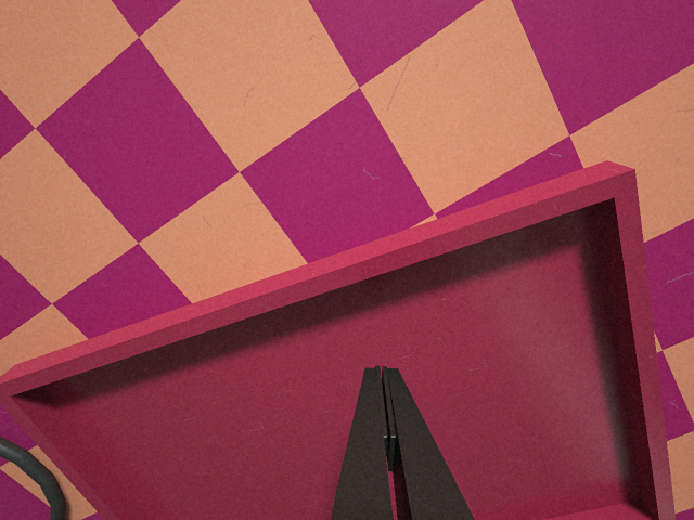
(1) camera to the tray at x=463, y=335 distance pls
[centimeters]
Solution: 16cm
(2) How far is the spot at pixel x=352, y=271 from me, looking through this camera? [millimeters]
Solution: 136mm
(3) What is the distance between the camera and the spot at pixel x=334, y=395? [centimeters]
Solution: 17cm
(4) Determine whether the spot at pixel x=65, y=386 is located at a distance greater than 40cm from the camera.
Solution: no
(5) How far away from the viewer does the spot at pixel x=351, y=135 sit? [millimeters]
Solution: 133mm
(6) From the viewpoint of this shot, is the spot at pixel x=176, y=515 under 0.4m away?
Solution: yes
